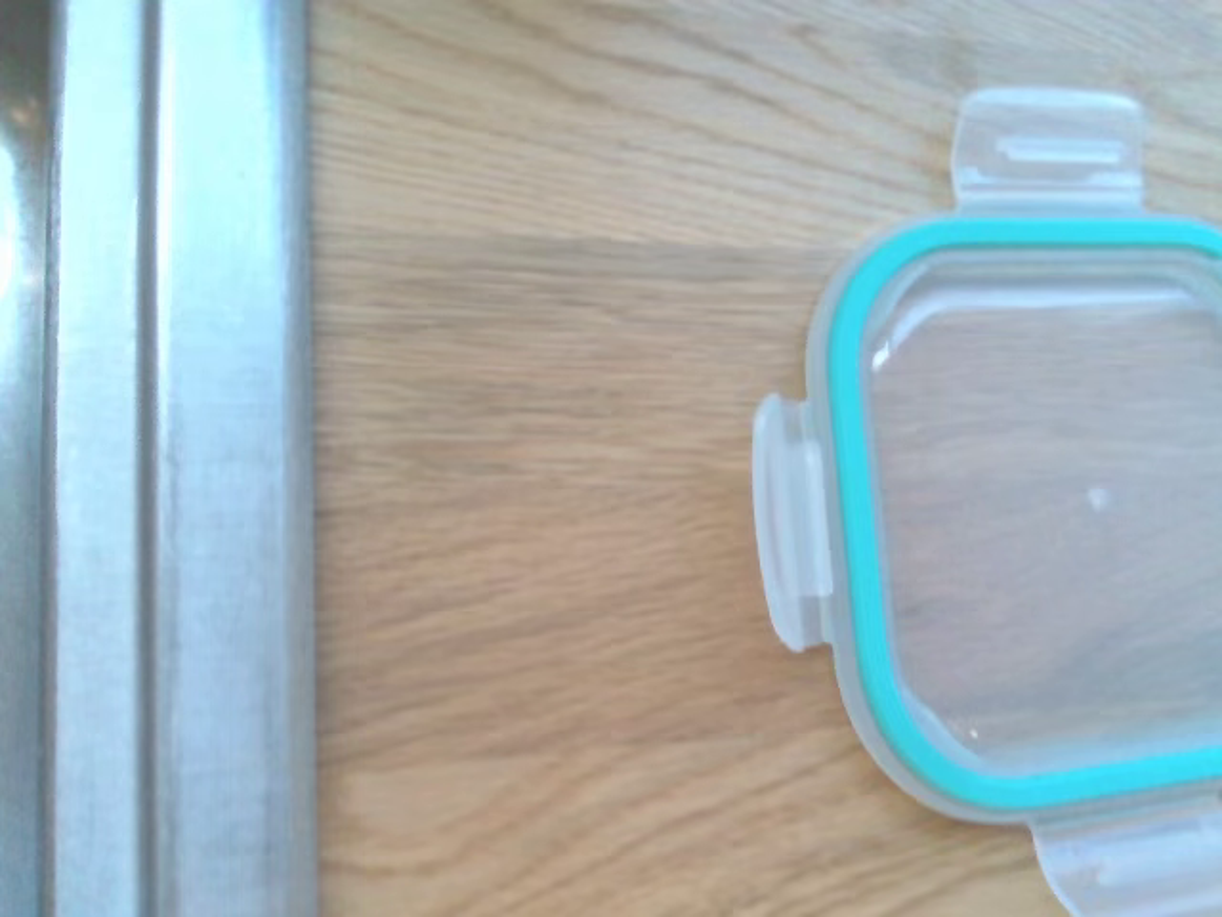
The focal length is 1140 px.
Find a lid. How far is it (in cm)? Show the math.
Position in the image: (990, 488)
Edges: (988, 90), (988, 820)
Span in the image = 820 - 90 = 730 px
Real span ≈ 16.4 cm
Distance from the camera = focal length · real span / span in the image = 1140 · 16.4 / 730 = 25.6 cm
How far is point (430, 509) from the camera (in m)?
0.222
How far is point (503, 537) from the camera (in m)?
0.225
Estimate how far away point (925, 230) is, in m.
0.252
